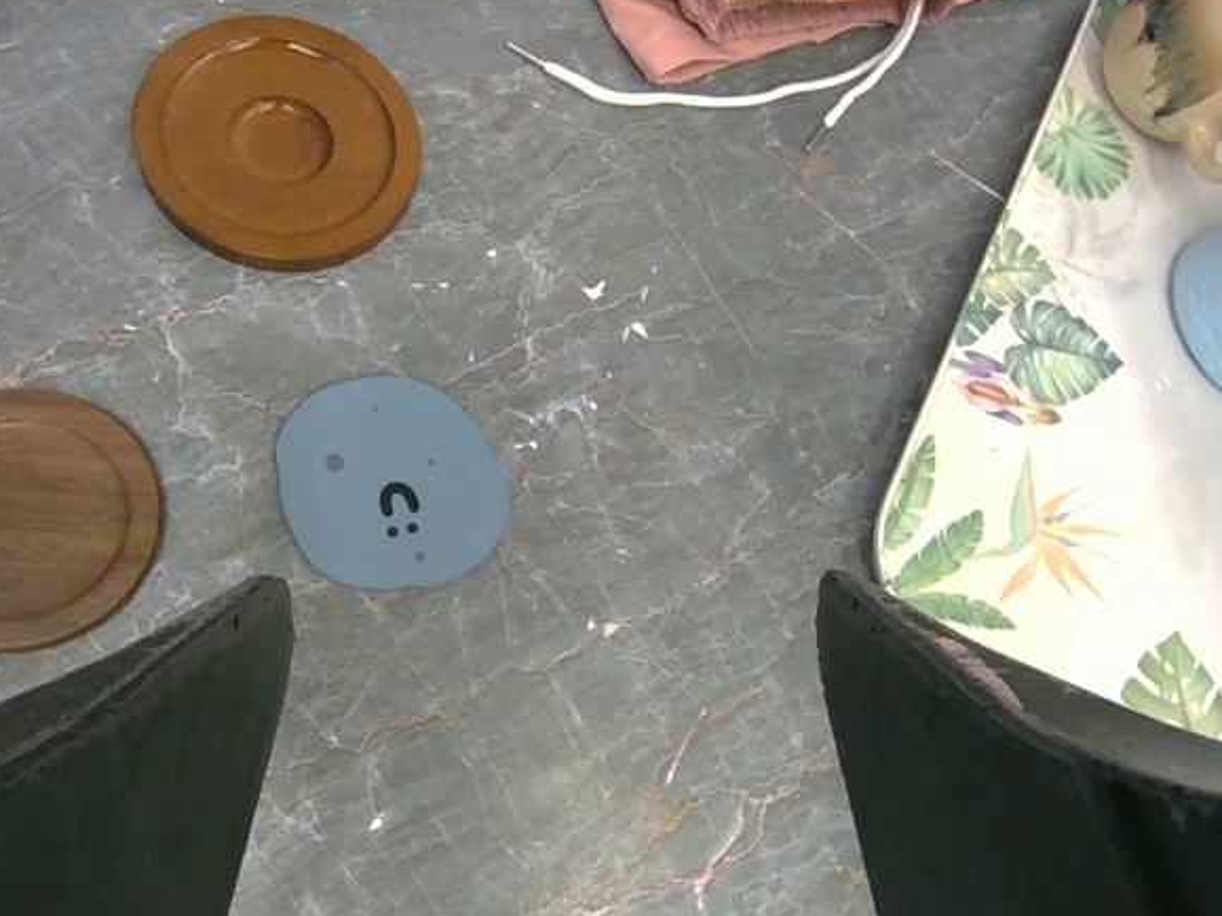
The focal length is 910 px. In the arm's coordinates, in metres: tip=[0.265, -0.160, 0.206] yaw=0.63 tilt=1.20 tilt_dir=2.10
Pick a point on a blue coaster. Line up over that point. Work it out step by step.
Blue coaster: pixel (391, 511)
Where the gripper would land: (412, 688)
Offset right in the image ≈ -0.011 m
Offset up in the image ≈ 0.064 m
Image right, in the arm's axes = (cos(yaw), sin(yaw)) = (cos(0.63), sin(0.63)) = (0.808, 0.589)
Image up, in the arm's axes = (-sin(yaw), cos(yaw)) = (-0.589, 0.808)
Move = offset right * image right + offset up * image up = -0.011 * (0.808, 0.589) + 0.064 * (-0.589, 0.808) = (-0.047, 0.045) m
New position = tip + move = (0.265, -0.160) + (-0.047, 0.045) = (0.218, -0.115) m
Length of the move = sqrt((-0.047)^2 + 0.045^2) = 0.065 m
Lined up before moving (within 0.02 m)? 0.065 >= 0.02, so no
